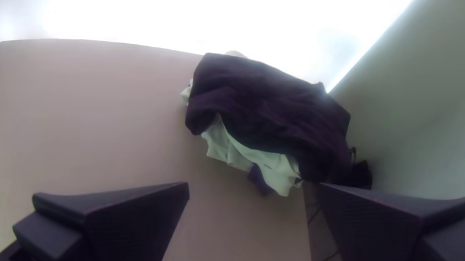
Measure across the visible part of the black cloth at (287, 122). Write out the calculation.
Real span ≈ 28.3 cm
Endpoints: (191, 88), (346, 143)
Span in the image = sqrt((346 - 191)^2 + (143 - 88)^2) = 164 px
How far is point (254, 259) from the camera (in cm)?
31.2
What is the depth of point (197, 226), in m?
0.309
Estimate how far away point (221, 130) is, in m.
0.379
